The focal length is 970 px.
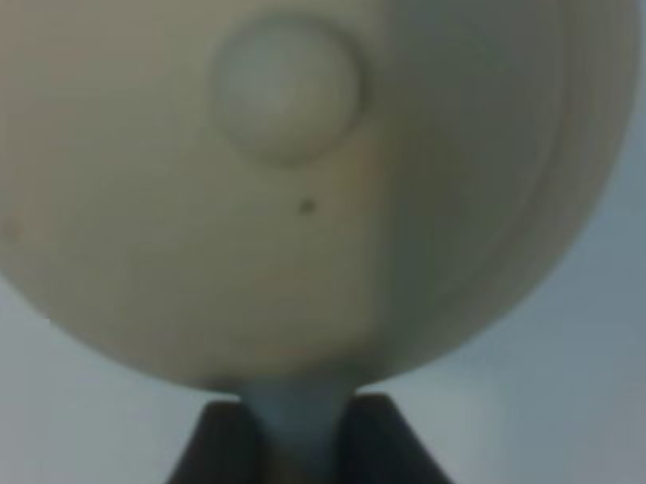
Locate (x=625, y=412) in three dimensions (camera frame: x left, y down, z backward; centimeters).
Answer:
(-8.9, 5.0, -30.2)

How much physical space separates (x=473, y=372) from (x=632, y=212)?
6.8 centimetres

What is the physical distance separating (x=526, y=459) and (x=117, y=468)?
11.8 centimetres

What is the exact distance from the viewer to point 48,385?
0.258m

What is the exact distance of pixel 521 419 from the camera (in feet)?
0.964

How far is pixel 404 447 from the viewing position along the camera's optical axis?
4.02 inches

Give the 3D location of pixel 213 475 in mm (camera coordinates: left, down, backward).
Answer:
(11, 23, -97)

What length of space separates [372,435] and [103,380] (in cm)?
17.0

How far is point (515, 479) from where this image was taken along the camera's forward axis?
294 mm

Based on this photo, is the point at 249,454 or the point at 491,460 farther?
the point at 491,460

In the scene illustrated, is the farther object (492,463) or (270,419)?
(492,463)

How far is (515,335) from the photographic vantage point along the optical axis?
0.292 meters

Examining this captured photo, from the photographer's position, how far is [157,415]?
0.266 metres

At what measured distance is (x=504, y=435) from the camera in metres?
0.293

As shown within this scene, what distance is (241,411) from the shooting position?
0.113 m
